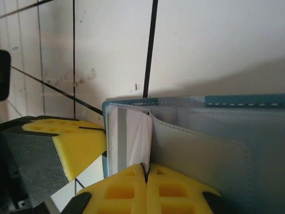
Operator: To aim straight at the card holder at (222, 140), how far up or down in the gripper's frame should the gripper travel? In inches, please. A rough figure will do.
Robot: 1 up
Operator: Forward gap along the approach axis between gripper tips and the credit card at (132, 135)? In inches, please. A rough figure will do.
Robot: 1
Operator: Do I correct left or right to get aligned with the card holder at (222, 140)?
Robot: right
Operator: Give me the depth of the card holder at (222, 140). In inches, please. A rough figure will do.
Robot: 3
